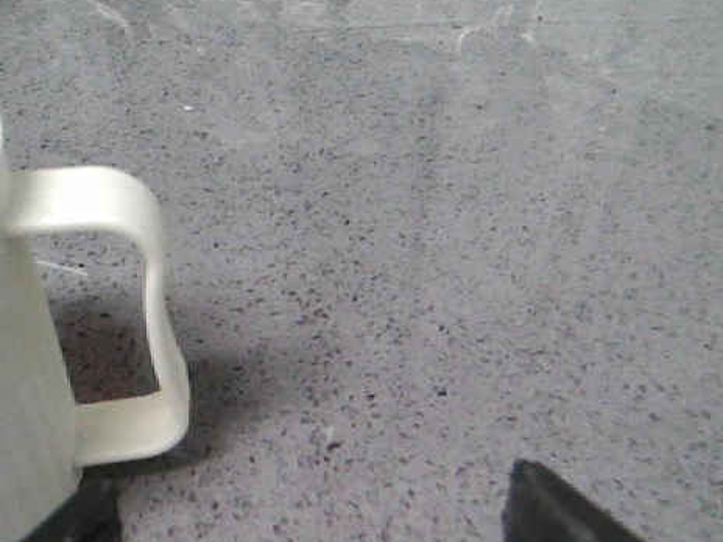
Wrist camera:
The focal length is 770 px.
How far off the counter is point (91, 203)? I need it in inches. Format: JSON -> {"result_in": 3.3}
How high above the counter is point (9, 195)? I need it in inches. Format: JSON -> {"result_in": 3.4}
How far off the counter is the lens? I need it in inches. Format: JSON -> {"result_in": 6.6}
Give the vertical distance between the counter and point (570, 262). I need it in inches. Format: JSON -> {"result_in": 0.0}
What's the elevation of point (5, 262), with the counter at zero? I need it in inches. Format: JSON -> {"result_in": 3.1}
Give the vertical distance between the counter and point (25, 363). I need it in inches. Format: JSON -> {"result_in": 2.1}
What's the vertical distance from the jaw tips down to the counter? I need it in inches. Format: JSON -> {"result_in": 2.5}
